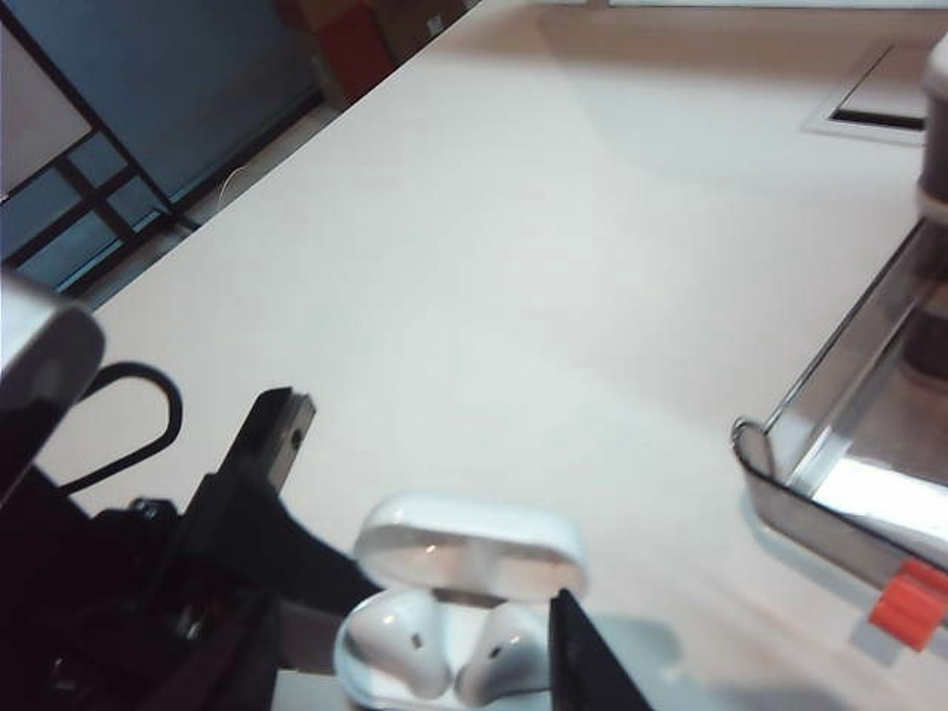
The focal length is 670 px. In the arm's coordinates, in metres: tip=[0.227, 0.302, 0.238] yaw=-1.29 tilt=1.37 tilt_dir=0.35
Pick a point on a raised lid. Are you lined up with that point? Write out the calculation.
Raised lid: pixel (468, 539)
Going straight down, the gripper lands at: (470, 674)
Error right in the image ≈ 0.001 m
Error up in the image ≈ 0.021 m
Image right, in the arm's axes = (cos(yaw), sin(yaw)) = (cos(-1.29), sin(-1.29)) = (0.277, -0.961)
Image up, in the arm's axes = (-sin(yaw), cos(yaw)) = (0.961, 0.277)
Move = error right × image right + error up × image up = 0.001 × (0.277, -0.961) + 0.021 × (0.961, 0.277) = (0.020, 0.005) m
New position = tip + move = (0.227, 0.302) + (0.020, 0.005) = (0.247, 0.307) m
Distance to move = √(0.020² + 0.005²) = 0.021 m
Lined up (within 0.02 m)? 0.021 ≥ 0.02, so no
